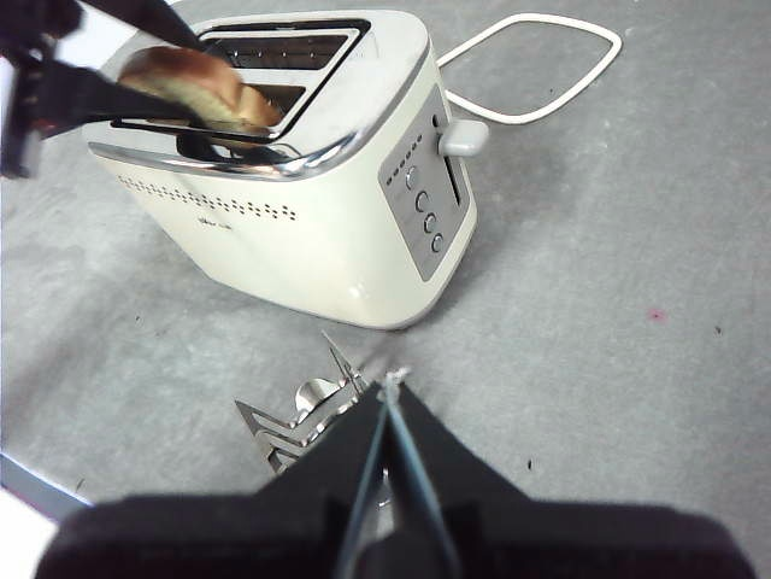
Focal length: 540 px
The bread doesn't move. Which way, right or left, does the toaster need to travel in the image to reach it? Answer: left
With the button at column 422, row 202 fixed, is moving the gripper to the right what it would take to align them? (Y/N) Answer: Y.
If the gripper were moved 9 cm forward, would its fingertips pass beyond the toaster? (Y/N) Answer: N.
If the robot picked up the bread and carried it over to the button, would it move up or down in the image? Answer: down
